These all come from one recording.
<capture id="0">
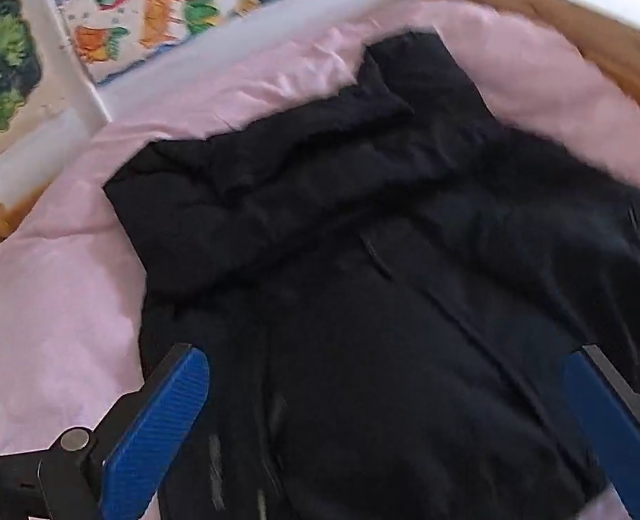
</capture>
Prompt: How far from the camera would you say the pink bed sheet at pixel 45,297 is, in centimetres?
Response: Approx. 44.3 centimeters

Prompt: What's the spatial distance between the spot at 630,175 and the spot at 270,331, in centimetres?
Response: Approx. 40.0 centimeters

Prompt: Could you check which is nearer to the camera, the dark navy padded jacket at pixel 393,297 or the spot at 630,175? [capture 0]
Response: The dark navy padded jacket at pixel 393,297

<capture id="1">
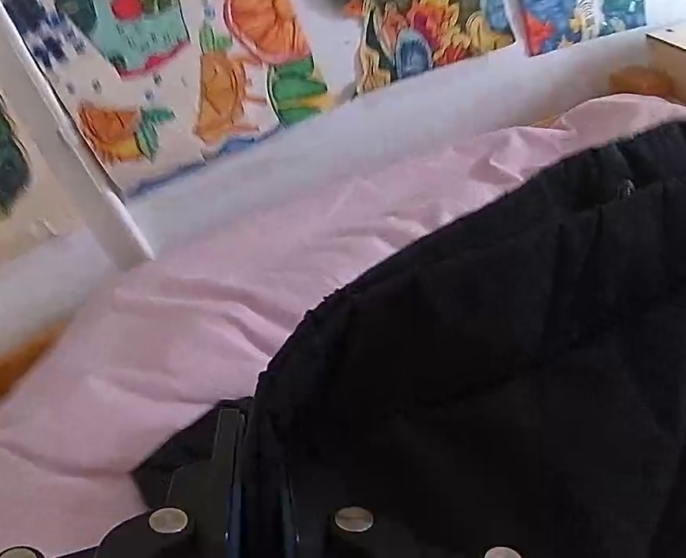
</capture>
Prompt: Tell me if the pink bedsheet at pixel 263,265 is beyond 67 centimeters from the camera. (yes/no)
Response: No

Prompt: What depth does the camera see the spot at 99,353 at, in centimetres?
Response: Approx. 40.4 centimeters

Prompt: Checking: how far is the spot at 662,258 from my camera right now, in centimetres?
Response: Approx. 17.9 centimeters

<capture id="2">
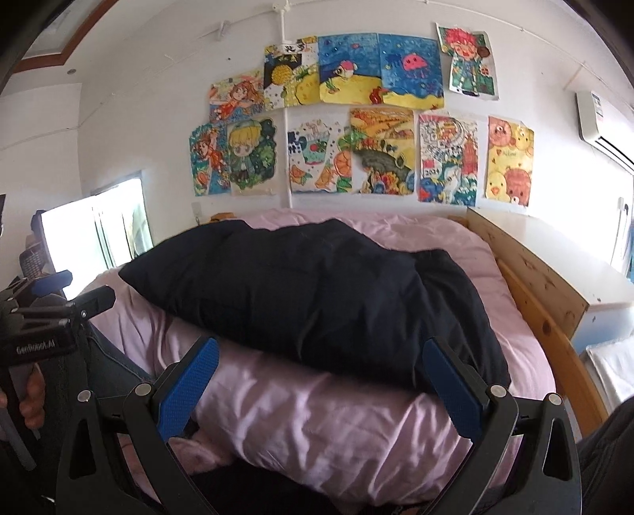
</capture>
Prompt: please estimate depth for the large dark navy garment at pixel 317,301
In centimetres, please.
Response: Approx. 22.8 centimeters

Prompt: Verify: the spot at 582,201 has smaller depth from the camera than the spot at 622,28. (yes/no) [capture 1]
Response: Yes

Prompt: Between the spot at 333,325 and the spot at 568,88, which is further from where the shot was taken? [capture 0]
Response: The spot at 568,88

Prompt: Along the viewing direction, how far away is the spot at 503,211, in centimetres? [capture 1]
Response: Approx. 25.3 centimeters

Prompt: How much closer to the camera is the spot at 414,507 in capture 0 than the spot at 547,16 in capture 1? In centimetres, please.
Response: 34.4 centimeters

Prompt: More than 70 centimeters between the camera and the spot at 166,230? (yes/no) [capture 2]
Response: Yes

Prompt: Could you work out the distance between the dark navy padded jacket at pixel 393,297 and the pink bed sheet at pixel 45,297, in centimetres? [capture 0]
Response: Approx. 41.2 centimeters

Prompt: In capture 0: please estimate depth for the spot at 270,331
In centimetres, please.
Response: Approx. 32.7 centimeters

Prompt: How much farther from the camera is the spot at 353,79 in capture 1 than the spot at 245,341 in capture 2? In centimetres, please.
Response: 26.9 centimeters

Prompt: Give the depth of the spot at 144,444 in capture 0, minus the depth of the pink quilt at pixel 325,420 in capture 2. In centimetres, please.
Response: -15.0 centimeters

